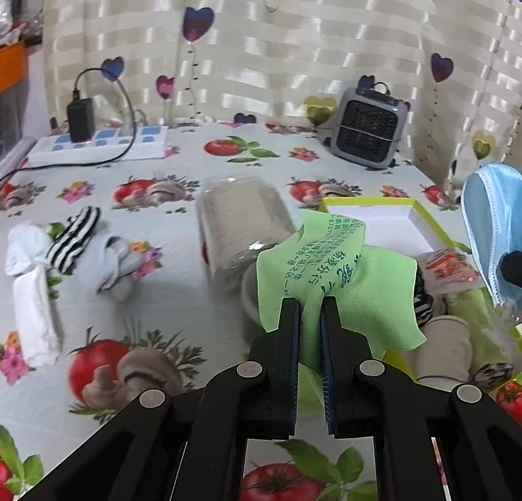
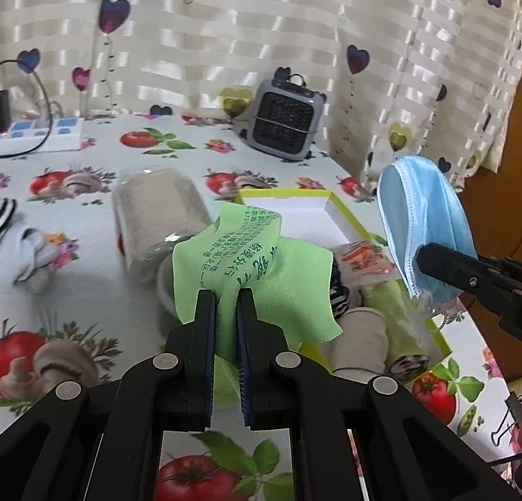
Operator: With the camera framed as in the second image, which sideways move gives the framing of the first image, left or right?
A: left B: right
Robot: A: left
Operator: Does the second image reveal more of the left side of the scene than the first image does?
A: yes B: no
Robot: B: no
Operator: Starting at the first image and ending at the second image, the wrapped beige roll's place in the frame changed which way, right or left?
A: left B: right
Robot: A: left
